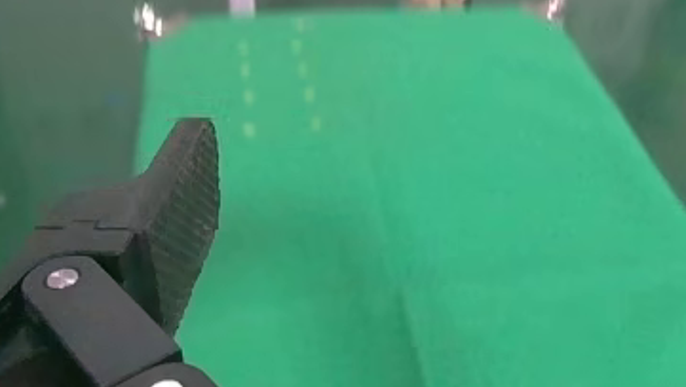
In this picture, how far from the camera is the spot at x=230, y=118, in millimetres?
Maybe 1078mm.

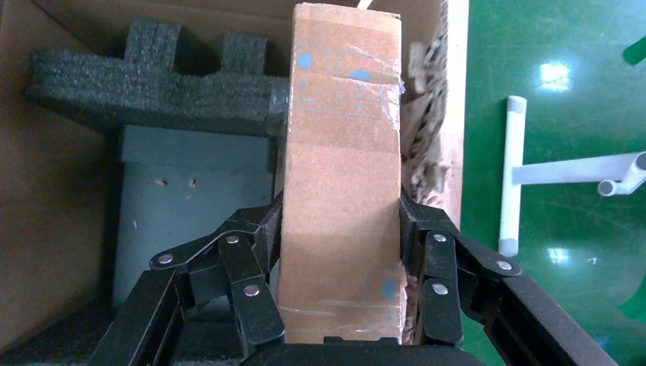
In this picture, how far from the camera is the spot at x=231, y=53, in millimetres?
Maybe 311mm.

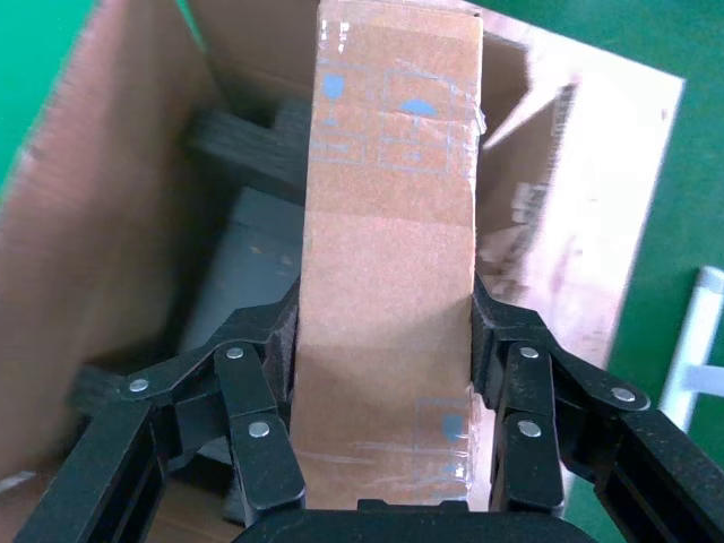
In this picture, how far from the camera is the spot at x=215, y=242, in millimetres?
Maybe 564mm.

